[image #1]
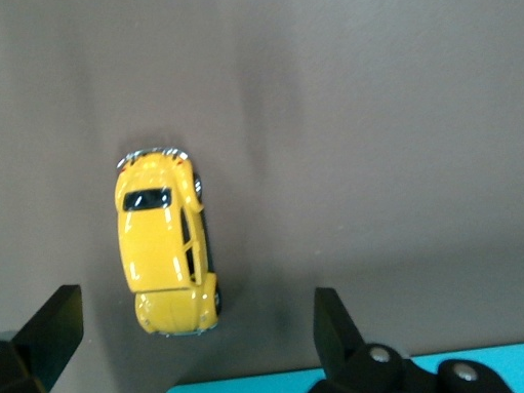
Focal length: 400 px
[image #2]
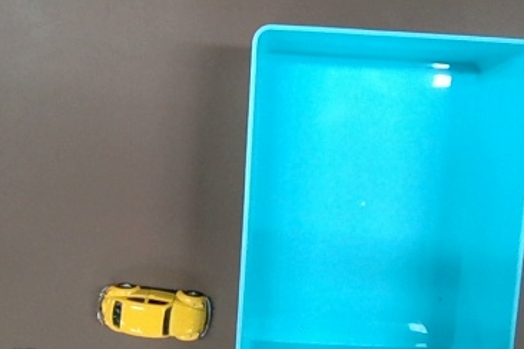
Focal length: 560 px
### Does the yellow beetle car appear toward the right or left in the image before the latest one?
left

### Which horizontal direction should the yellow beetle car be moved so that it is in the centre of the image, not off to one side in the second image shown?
right

